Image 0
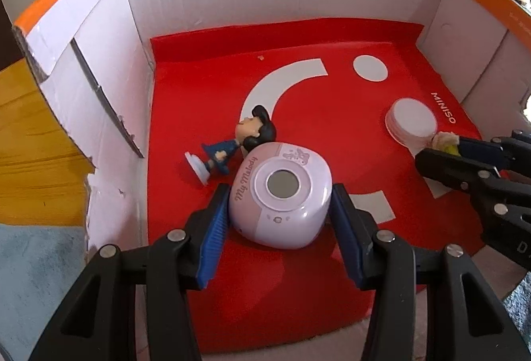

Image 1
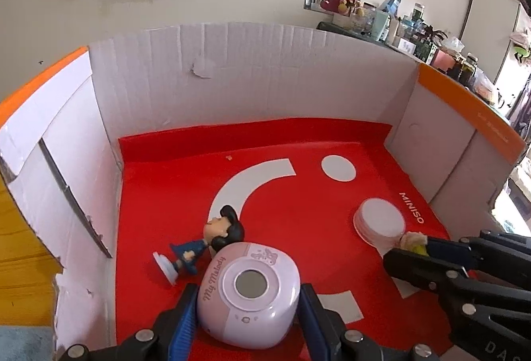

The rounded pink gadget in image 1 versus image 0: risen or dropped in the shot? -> dropped
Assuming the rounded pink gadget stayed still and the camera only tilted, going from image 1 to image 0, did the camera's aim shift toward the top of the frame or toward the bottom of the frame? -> toward the bottom of the frame
